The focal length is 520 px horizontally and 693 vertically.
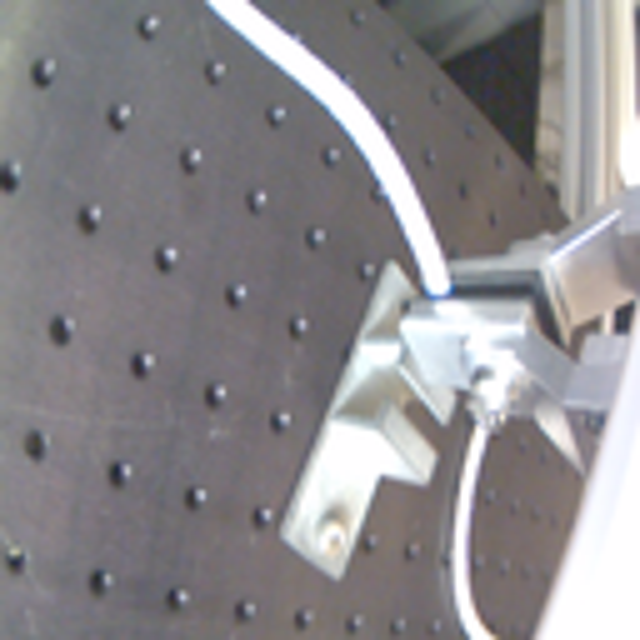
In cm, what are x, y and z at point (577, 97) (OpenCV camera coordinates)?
(22.6, -14.3, 40.2)

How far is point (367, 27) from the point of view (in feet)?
0.663

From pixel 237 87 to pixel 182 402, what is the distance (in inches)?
3.10

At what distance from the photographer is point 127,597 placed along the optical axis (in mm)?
140

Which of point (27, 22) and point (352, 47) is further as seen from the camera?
point (352, 47)

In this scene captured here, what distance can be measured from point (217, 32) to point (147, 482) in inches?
4.31

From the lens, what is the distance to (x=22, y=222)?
0.126m

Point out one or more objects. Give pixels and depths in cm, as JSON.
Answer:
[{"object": "metal bracket", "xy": [362, 437], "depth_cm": 17.2}]

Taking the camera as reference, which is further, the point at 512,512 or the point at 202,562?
the point at 512,512

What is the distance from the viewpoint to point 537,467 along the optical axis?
0.268 metres

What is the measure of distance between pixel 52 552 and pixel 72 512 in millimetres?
10

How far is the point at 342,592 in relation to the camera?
18.6 cm

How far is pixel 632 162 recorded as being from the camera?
0.433 metres

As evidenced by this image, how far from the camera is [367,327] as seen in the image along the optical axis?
195 millimetres

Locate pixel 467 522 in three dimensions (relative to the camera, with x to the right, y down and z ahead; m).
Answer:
(0.069, 0.070, 0.226)

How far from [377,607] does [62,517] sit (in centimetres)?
12.4

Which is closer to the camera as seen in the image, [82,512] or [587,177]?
[82,512]

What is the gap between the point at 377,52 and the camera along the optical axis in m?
0.205
